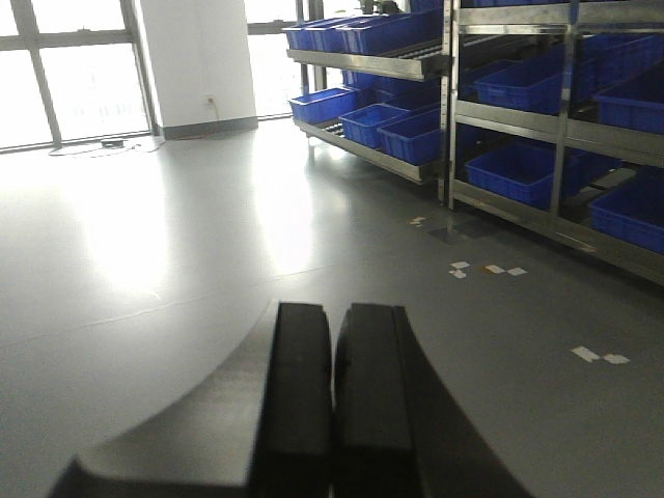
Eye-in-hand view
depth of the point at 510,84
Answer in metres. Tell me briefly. Somewhere near 2.21 m.
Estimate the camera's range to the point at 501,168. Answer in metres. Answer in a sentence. The camera is 2.38 m from the point at 501,168.
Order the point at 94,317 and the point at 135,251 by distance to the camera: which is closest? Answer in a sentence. The closer one is the point at 94,317.
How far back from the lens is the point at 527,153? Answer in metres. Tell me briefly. Roughly 2.37 m.
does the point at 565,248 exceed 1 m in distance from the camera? Yep.
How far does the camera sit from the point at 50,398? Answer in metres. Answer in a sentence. The camera is 1.50 m from the point at 50,398.
